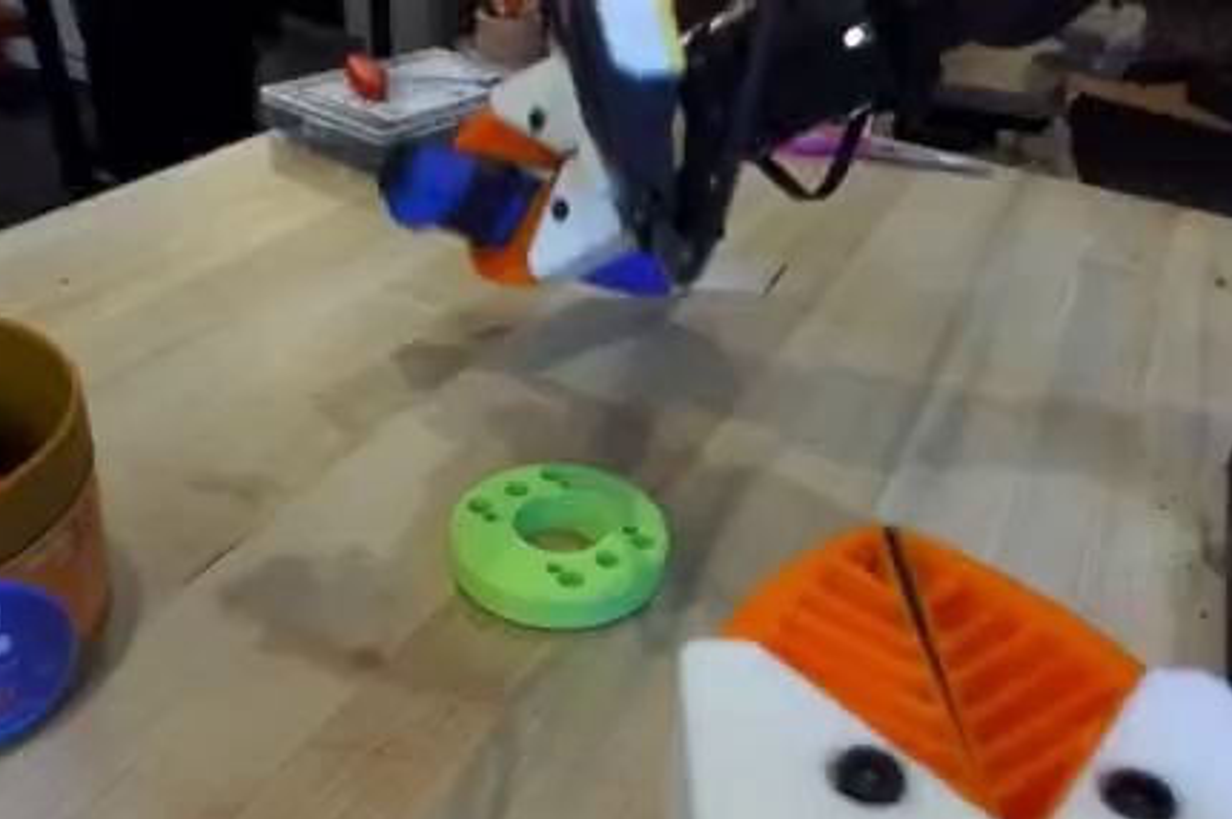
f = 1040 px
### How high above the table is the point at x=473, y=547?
0.020 metres.

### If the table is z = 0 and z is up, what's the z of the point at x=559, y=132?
0.137 metres.

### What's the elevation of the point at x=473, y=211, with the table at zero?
0.100 metres.

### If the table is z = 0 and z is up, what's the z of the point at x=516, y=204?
0.104 metres.

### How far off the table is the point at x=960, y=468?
0.000 metres.

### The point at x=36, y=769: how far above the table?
0.000 metres.

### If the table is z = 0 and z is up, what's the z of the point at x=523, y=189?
0.110 metres.

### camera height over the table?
0.282 metres.

